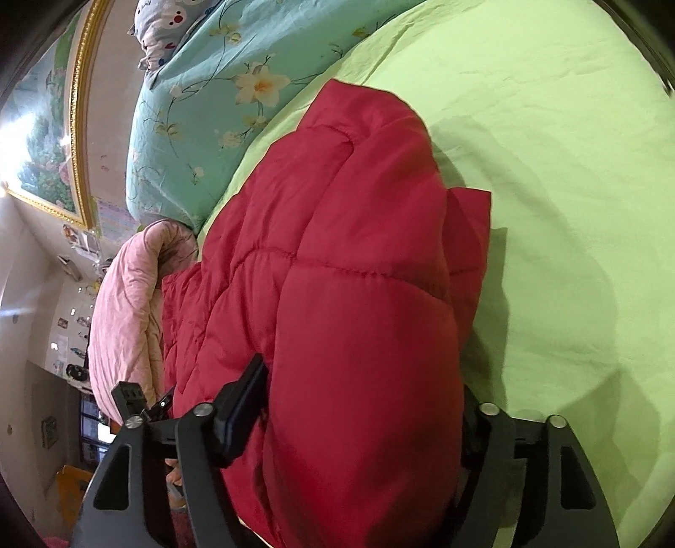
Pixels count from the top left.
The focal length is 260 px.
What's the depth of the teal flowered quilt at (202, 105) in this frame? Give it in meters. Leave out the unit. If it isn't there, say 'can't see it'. 0.346
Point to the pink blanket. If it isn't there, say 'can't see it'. (122, 312)
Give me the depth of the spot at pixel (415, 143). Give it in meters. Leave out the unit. 0.096
